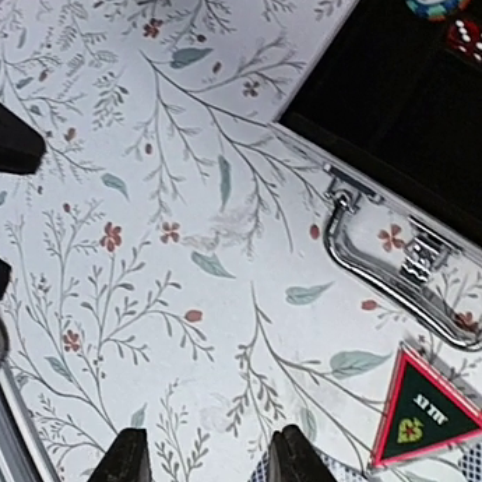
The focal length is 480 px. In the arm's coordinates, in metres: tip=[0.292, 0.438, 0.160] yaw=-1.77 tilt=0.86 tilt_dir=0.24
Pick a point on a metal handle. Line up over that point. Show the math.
Metal handle: pixel (403, 285)
Spot straight below the gripper: (340, 386)
Error right in the picture ≈ 0.035 m
Error up in the picture ≈ 0.047 m
Picture right, in the arm's axes = (cos(yaw), sin(yaw)) = (cos(-1.77), sin(-1.77)) = (-0.198, -0.980)
Picture up, in the arm's axes = (-sin(yaw), cos(yaw)) = (0.980, -0.198)
Move = error right × picture right + error up × picture up = 0.035 × (-0.198, -0.980) + 0.047 × (0.980, -0.198) = (0.039, -0.044) m
Goal = tip + move = (0.292, 0.438) + (0.039, -0.044) = (0.331, 0.394) m
Length of the move = √(0.039² + (-0.044)²) = 0.059 m
Lined up already (within 0.02 m)? 0.059 ≥ 0.02, so no
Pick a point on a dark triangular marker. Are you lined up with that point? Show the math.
Dark triangular marker: pixel (428, 418)
Spot straight below the gripper: (340, 386)
Error right in the picture ≈ 0.044 m
Error up in the picture ≈ -0.019 m
Picture right, in the arm's axes = (cos(yaw), sin(yaw)) = (cos(-1.77), sin(-1.77)) = (-0.198, -0.980)
Picture up, in the arm's axes = (-sin(yaw), cos(yaw)) = (0.980, -0.198)
Move = error right × picture right + error up × picture up = 0.044 × (-0.198, -0.980) + (-0.019) × (0.980, -0.198) = (-0.027, -0.039) m
Goal = tip + move = (0.292, 0.438) + (-0.027, -0.039) = (0.265, 0.399) m
Length of the move = √((-0.027)² + (-0.039)²) = 0.047 m
Lined up (within 0.02 m)? 0.047 ≥ 0.02, so no
